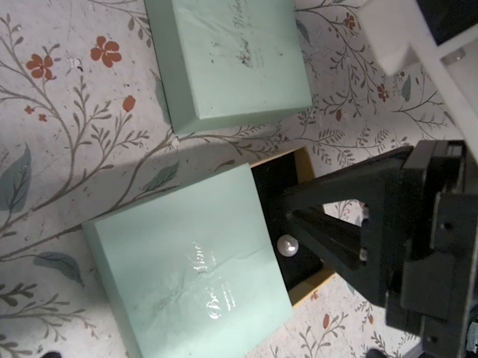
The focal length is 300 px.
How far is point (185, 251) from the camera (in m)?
0.15
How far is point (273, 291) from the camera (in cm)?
17.5
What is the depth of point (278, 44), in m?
0.20
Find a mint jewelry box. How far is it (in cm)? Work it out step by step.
Pixel: (190, 281)
Opposite edges: (192, 184), (252, 349)
Span in pixels = sqrt((252 - 192)**2 + (349 - 184)**2) = 176 px
Real span ~ 9.1 cm
Depth = focal length * real span / span in pixels = 300 * 9.1 / 176 = 15.5 cm
